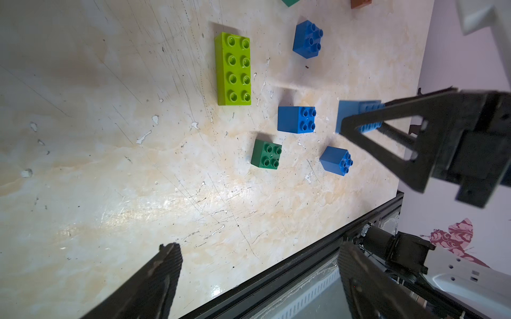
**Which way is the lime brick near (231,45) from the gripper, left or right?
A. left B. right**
A

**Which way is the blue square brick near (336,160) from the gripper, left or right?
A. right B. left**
A

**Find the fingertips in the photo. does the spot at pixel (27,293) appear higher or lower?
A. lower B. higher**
A

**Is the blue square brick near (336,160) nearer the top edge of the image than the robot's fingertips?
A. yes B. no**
A

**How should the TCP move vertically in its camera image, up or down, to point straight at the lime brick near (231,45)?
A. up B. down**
A

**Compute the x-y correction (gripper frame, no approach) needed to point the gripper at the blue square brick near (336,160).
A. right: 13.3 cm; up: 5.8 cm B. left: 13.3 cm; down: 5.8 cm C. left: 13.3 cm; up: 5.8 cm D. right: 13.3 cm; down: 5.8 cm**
D

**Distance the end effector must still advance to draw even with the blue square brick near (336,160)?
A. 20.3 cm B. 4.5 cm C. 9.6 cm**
A

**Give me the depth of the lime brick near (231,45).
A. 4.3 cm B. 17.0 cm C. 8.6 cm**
B

